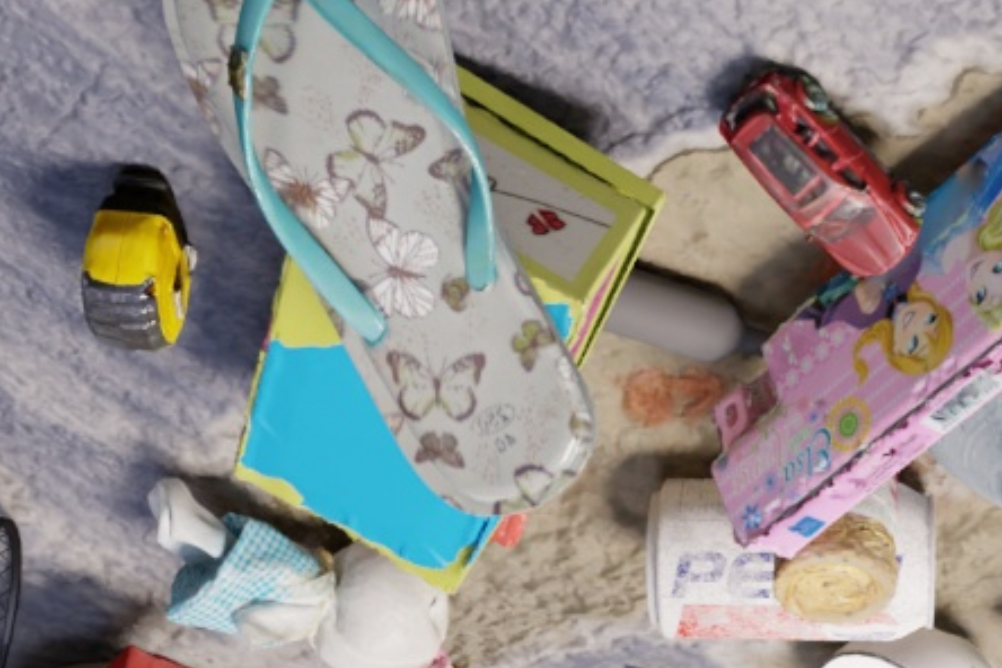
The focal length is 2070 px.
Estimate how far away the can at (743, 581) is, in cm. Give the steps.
Edge pixels: (646, 558), (937, 563)
Actual span ≈ 14.1 cm
Span in pixels = √((937 − 646)² + (563 − 558)²) = 291 px
Depth = focal length × actual span / span in pixels = 2070 × 14.1 / 291 = 100.3 cm
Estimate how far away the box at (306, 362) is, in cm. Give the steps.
Edge pixels: (529, 105), (342, 529)
Actual span ≈ 19.3 cm
Span in pixels = √((529 − 342)² + (529 − 105)²) = 463 px
Depth = focal length × actual span / span in pixels = 2070 × 19.3 / 463 = 86.3 cm
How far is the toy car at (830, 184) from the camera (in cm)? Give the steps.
Edge pixels: (746, 83), (897, 264)
Actual span ≈ 9.3 cm
Span in pixels = √((897 − 746)² + (264 − 83)²) = 236 px
Depth = focal length × actual span / span in pixels = 2070 × 9.3 / 236 = 81.6 cm
